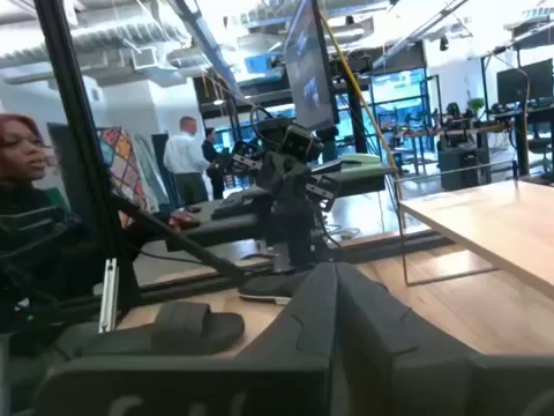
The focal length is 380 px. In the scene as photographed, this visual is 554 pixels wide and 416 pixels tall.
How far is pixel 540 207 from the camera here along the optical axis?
16.36 inches

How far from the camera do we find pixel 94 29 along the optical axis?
396.4 cm

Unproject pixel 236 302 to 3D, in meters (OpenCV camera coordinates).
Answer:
(-0.073, 0.172, 0.688)

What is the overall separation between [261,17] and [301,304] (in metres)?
4.67

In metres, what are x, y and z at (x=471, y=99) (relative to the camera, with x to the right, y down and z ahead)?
(2.423, -1.342, 4.464)

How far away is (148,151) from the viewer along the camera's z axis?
4743 millimetres

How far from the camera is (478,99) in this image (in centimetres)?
444.8

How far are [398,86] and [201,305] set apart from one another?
15.565 ft

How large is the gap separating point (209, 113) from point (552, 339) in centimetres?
475.9

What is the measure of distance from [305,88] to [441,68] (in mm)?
4070

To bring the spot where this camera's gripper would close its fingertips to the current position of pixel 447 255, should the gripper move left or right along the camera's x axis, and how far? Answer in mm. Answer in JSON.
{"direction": "right", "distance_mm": 311}

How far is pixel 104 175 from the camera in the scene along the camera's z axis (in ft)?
2.44

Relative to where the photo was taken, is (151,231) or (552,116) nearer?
(151,231)

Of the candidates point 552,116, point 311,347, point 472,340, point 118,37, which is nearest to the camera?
point 311,347

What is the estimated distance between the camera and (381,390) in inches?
2.55

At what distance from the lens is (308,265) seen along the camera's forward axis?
76.4cm

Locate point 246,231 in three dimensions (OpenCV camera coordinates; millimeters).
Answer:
(-82, 66, 1046)

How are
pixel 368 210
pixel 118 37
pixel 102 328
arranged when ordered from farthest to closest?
pixel 118 37 > pixel 368 210 > pixel 102 328

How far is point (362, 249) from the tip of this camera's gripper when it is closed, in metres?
0.69

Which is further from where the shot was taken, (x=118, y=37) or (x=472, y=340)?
(x=118, y=37)

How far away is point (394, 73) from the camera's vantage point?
4.66 meters

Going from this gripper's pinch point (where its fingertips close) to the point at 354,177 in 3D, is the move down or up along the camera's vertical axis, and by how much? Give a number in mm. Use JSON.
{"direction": "up", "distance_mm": 97}

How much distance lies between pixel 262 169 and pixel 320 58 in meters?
0.55

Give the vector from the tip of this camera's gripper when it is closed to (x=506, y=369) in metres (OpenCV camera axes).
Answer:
(0.003, -0.004, -0.074)

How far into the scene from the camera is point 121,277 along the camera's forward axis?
2.543ft

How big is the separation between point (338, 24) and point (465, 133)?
6.807 feet

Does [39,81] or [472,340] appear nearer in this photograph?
[472,340]
